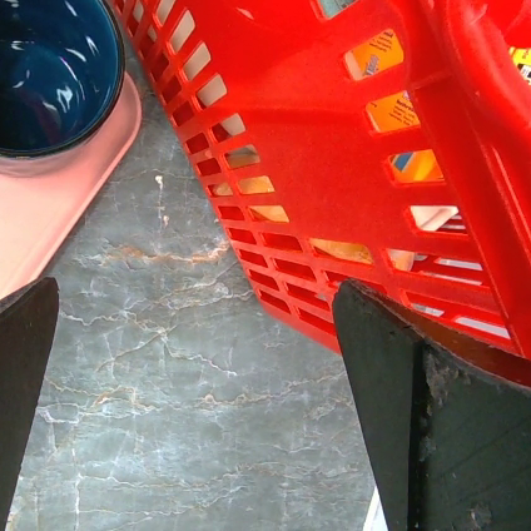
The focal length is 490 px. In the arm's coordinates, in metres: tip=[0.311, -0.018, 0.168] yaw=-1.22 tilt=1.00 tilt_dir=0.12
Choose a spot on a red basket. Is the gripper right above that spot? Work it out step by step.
Red basket: at (243, 48)
Spot straight below the gripper: (108, 281)
Gap right in the picture: about 0.024 m
Gap up in the picture: about 0.086 m
Picture right, in the arm's axes = (cos(yaw), sin(yaw)) = (cos(-1.22), sin(-1.22)) = (0.344, -0.939)
Picture up, in the arm's axes = (-sin(yaw), cos(yaw)) = (0.939, 0.344)
Move = gap right * picture right + gap up * picture up = 0.024 * (0.344, -0.939) + 0.086 * (0.939, 0.344) = (0.089, 0.007) m
Goal = tip + move = (0.311, -0.018) + (0.089, 0.007) = (0.400, -0.011) m
Distance to move = sqrt(0.089^2 + 0.007^2) = 0.089 m
Lined up (within 0.02 m)? 0.089 >= 0.02, so no
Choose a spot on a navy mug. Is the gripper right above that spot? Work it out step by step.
Navy mug: at (9, 49)
Spot straight below the gripper: (108, 281)
Gap right in the picture: about -0.059 m
Gap up in the picture: about 0.128 m
Picture right, in the arm's axes = (cos(yaw), sin(yaw)) = (cos(-1.22), sin(-1.22)) = (0.344, -0.939)
Picture up, in the arm's axes = (-sin(yaw), cos(yaw)) = (0.939, 0.344)
Move = gap right * picture right + gap up * picture up = -0.059 * (0.344, -0.939) + 0.128 * (0.939, 0.344) = (0.100, 0.099) m
Goal = tip + move = (0.311, -0.018) + (0.100, 0.099) = (0.411, 0.081) m
Distance to move = sqrt(0.100^2 + 0.099^2) = 0.141 m
Lined up (within 0.02 m)? 0.141 >= 0.02, so no
